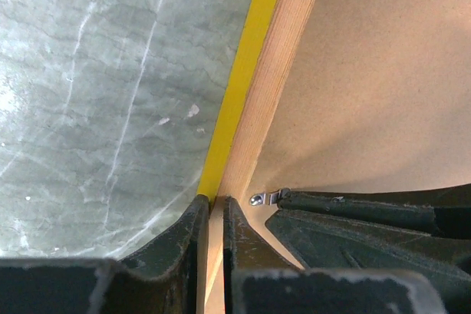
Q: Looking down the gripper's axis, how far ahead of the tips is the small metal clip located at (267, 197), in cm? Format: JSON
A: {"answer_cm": 1.9}
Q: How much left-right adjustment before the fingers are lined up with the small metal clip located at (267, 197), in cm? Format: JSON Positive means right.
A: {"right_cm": 2.5}
